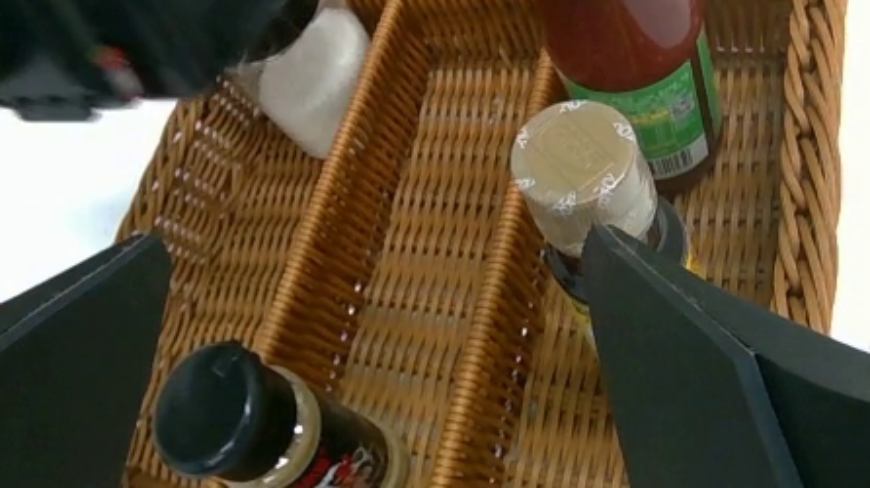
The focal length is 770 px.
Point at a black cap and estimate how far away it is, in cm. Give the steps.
Location: (225, 418)
Opposite edges: (168, 381), (280, 456)
Span in the image = √((280 - 168)² + (456 - 381)²) = 135 px
Physical span ≈ 4.3 cm
Depth = focal length × physical span / span in the image = 770 × 4.3 / 135 = 24.5 cm
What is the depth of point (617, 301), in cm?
12.5
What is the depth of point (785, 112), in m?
0.257
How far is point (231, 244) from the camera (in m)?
0.401
